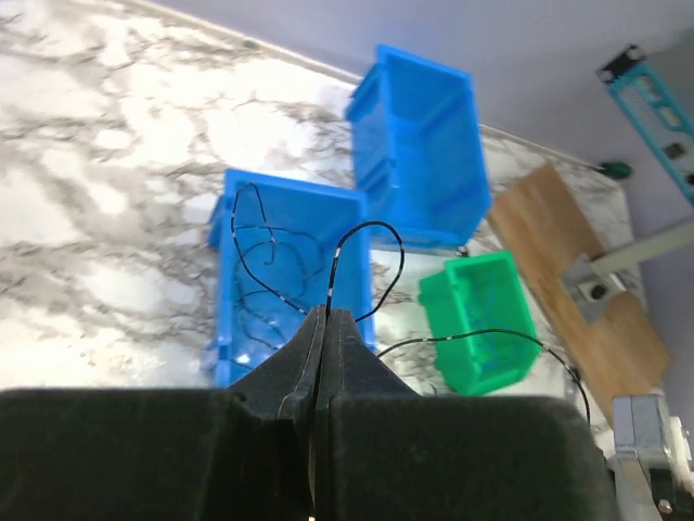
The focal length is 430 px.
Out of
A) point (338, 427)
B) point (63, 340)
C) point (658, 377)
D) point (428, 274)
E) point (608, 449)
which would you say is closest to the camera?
point (338, 427)

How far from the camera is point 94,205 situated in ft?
1.454

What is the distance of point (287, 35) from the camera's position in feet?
1.942

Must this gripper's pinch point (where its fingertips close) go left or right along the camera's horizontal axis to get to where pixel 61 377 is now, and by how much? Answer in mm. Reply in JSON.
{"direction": "left", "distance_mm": 262}

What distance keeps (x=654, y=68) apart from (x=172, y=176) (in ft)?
1.741

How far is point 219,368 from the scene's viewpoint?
34.9 cm

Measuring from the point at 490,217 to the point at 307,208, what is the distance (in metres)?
0.352

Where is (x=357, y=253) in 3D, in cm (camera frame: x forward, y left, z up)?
(44.9, -0.8, 1.3)

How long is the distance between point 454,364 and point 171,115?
0.465 meters

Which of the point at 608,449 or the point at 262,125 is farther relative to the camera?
the point at 608,449

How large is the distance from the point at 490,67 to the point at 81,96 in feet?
1.823

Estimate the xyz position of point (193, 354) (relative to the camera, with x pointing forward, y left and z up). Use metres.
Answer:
(0.447, 0.165, -0.094)

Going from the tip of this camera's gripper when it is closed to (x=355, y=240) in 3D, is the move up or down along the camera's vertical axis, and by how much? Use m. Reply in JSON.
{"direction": "up", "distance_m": 0.046}

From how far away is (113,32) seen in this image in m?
0.504

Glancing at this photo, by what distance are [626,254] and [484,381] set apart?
1.027 ft

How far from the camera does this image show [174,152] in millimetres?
496

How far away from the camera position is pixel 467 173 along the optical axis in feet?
1.894

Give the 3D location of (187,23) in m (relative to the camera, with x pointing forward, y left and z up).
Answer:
(0.551, 0.214, 0.317)

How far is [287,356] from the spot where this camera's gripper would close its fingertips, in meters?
0.053

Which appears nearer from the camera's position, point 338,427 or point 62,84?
point 338,427

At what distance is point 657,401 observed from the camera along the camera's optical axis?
22.1cm

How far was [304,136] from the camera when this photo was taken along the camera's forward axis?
1.913 ft

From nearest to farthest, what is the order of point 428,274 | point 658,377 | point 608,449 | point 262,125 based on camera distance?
point 262,125, point 428,274, point 608,449, point 658,377

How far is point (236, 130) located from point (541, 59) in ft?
1.508

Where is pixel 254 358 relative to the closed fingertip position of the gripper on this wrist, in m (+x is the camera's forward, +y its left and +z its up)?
(0.320, 0.099, -0.084)

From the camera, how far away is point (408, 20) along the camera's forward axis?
0.568 m

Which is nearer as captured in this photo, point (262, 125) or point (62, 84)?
point (62, 84)
